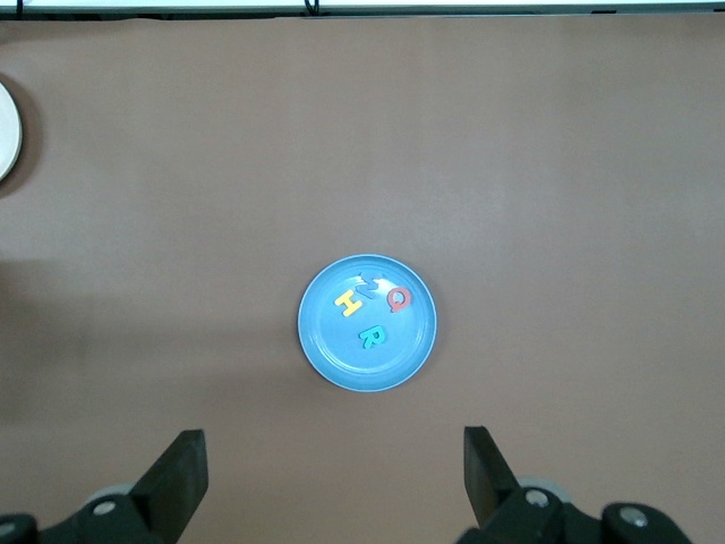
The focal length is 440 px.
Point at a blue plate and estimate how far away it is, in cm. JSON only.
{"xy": [330, 357], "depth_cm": 64.2}
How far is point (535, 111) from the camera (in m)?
0.645
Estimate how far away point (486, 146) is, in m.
0.646
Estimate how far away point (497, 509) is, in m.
0.112
